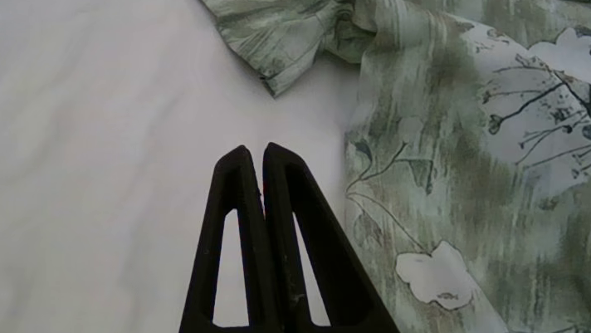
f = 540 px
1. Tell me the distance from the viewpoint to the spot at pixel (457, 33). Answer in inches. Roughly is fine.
It's about 13 inches away.
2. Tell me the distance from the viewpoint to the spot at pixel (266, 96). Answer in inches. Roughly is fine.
It's about 14 inches away.
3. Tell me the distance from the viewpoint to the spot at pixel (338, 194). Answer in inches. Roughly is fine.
It's about 13 inches away.
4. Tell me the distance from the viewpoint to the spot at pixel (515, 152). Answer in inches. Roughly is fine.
It's about 13 inches away.
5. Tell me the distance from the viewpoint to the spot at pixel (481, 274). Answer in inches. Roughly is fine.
It's about 12 inches away.
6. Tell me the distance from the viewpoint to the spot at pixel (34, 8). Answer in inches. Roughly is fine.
It's about 14 inches away.
